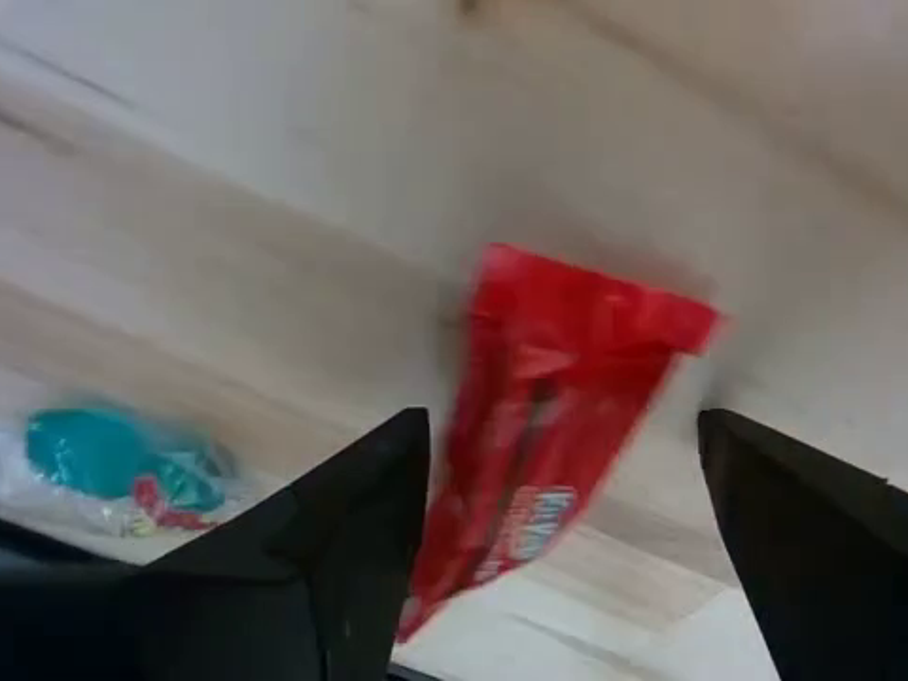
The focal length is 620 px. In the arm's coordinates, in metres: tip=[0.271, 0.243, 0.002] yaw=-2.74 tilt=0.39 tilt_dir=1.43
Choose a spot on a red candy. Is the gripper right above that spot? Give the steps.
Red candy: at (547, 426)
Where the gripper would land: (584, 441)
Offset right in the picture ≈ -0.006 m
Offset up in the picture ≈ 0.006 m
Picture right, in the arm's axes = (cos(yaw), sin(yaw)) = (cos(-2.74), sin(-2.74)) = (-0.920, -0.391)
Picture up, in the arm's axes = (-sin(yaw), cos(yaw)) = (0.391, -0.920)
Move = offset right × picture right + offset up × picture up = -0.006 × (-0.920, -0.391) + 0.006 × (0.391, -0.920) = (0.008, -0.003) m
New position = tip + move = (0.271, 0.243) + (0.008, -0.003) = (0.279, 0.240) m
Length of the move = √(0.008² + (-0.003)²) = 0.009 m
Lined up (within 0.02 m)? 0.009 < 0.02, so yes
